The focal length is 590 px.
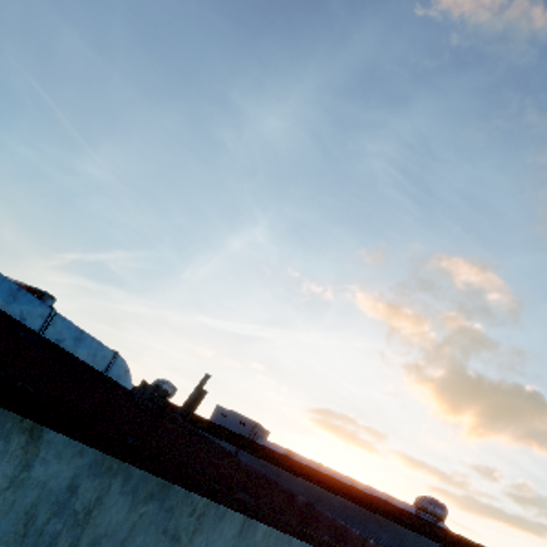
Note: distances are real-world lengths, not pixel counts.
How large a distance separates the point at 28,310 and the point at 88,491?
3509 mm

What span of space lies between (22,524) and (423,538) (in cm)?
844

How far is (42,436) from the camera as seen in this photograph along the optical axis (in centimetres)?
202

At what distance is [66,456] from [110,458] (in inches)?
9.2

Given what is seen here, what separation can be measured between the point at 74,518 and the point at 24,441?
472 mm

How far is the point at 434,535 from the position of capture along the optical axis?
8869 mm

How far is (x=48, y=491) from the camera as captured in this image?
2.08 metres

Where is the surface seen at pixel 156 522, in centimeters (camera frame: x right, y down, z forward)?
(-56, 121, 264)

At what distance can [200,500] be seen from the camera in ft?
9.50

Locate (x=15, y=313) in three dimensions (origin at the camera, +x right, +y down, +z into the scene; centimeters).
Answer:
(-236, 41, 526)

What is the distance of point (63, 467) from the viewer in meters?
2.12

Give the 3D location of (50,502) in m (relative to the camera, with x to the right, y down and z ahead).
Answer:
(-0.86, 0.88, 2.10)

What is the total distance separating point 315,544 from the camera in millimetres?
4101

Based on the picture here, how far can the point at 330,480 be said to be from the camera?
10.0 meters

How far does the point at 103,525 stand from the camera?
2.35 m

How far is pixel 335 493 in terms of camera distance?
389 inches

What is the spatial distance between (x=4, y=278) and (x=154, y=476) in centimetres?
326
